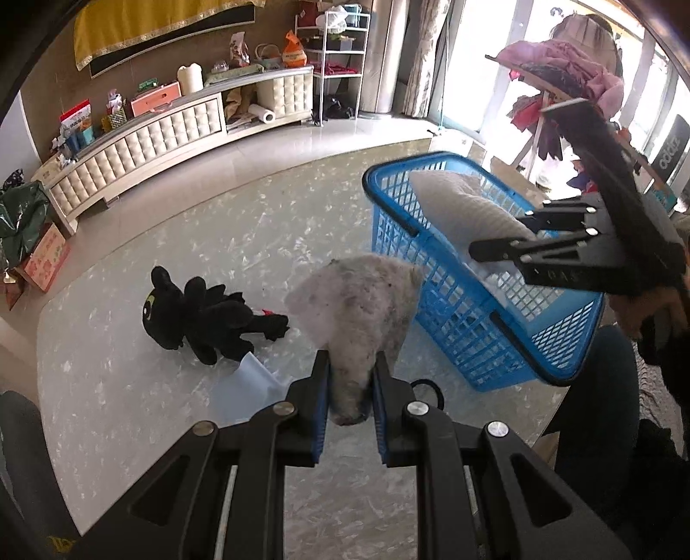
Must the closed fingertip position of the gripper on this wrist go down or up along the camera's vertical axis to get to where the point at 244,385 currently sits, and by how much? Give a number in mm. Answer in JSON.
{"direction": "down", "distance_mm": 66}

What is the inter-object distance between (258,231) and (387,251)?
7.77 inches

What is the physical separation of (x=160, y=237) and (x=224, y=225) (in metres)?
0.116

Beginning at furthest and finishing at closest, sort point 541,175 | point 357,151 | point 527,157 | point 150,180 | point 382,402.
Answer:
point 541,175 → point 150,180 → point 527,157 → point 357,151 → point 382,402

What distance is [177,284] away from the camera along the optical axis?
0.302 meters

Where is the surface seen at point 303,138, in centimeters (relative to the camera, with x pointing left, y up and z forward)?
(26.0, 88.6, 137.3)

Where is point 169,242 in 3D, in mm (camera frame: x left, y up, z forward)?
(276, 71, 339)

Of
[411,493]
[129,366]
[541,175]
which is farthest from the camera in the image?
[541,175]

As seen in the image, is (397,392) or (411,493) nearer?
(397,392)

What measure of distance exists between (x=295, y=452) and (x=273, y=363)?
0.214 meters

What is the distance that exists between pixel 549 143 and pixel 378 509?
112.7 cm

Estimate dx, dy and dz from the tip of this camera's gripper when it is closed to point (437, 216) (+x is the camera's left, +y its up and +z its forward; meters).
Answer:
(-0.073, 0.092, 0.071)

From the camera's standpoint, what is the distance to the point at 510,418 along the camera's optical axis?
0.240 metres

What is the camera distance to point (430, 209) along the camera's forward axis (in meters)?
0.203

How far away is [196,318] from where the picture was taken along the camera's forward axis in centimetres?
21.5

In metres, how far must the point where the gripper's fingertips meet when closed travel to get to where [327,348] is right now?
0.019

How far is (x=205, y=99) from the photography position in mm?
952

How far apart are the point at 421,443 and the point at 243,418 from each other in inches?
8.77

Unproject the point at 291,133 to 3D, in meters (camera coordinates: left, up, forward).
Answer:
(0.344, 0.940, 1.394)

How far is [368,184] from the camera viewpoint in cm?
22.7

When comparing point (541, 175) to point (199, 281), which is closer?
point (199, 281)

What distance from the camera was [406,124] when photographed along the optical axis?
64.64 inches

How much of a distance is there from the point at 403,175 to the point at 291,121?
150.6cm

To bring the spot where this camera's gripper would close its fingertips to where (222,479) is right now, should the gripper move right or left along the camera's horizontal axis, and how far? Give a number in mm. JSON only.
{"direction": "left", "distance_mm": 36}

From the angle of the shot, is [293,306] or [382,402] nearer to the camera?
[382,402]

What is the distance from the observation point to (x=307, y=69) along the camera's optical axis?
113.1cm

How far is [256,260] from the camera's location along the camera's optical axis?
0.334m
